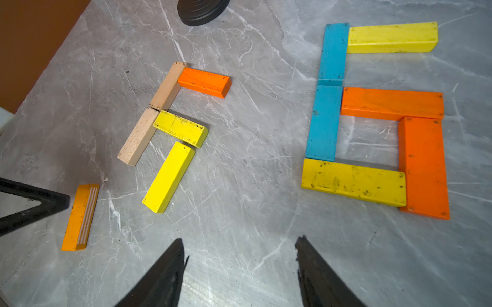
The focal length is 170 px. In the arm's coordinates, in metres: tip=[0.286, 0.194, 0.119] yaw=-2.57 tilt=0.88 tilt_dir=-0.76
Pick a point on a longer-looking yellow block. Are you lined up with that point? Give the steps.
Longer-looking yellow block: at (159, 193)
Going straight down, the gripper lands at: (268, 236)
Gap right in the picture ≈ -0.142 m
Gap up in the picture ≈ 0.046 m
Picture right, in the arm's axes = (cos(yaw), sin(yaw)) = (cos(-2.57), sin(-2.57)) = (-0.841, -0.541)
Picture up, in the arm's axes = (-sin(yaw), cos(yaw)) = (0.541, -0.841)
Move = gap right × picture right + gap up × picture up = -0.142 × (-0.841, -0.541) + 0.046 × (0.541, -0.841) = (0.144, 0.038) m
Goal = tip + move = (0.286, 0.194) + (0.144, 0.038) = (0.430, 0.232) m
Length of the move = √(0.144² + 0.038²) = 0.149 m
Lined up (within 0.02 m)? 0.149 ≥ 0.02, so no
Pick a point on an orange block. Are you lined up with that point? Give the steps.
Orange block: at (422, 164)
Going straight down, the gripper lands at: (268, 236)
Gap right in the picture ≈ 0.149 m
Gap up in the picture ≈ 0.061 m
Picture right, in the arm's axes = (cos(yaw), sin(yaw)) = (cos(-2.57), sin(-2.57)) = (-0.841, -0.541)
Picture up, in the arm's axes = (-sin(yaw), cos(yaw)) = (0.541, -0.841)
Move = gap right × picture right + gap up × picture up = 0.149 × (-0.841, -0.541) + 0.061 × (0.541, -0.841) = (-0.092, -0.132) m
Goal = tip + move = (0.286, 0.194) + (-0.092, -0.132) = (0.194, 0.062) m
Length of the move = √((-0.092)² + (-0.132)²) = 0.161 m
Lined up (within 0.02 m)? 0.161 ≥ 0.02, so no
